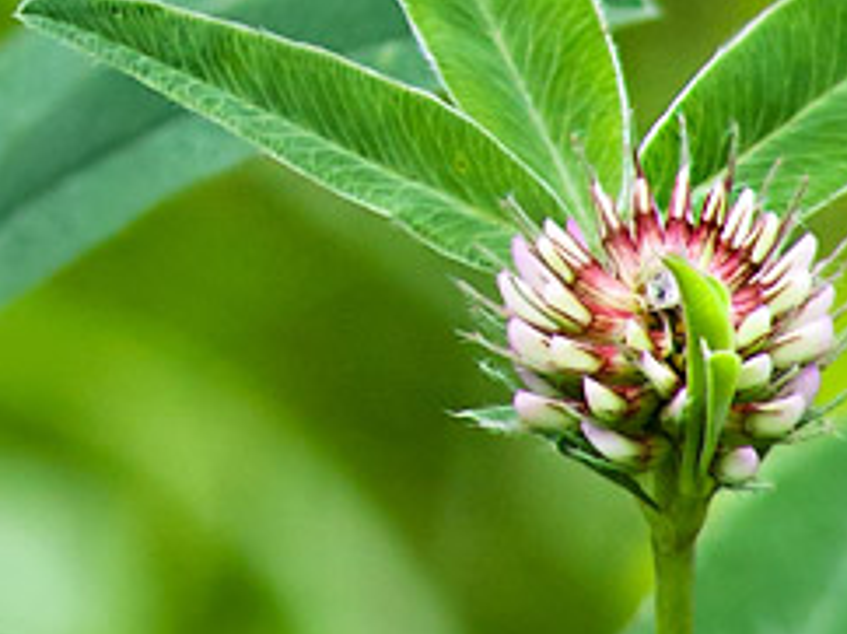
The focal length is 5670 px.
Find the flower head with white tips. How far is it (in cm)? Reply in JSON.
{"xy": [638, 327], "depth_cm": 24.6}
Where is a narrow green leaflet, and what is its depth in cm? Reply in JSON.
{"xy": [71, 159], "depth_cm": 31.3}
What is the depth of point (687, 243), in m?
0.250
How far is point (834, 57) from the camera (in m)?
0.264
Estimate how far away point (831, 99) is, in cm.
26.3
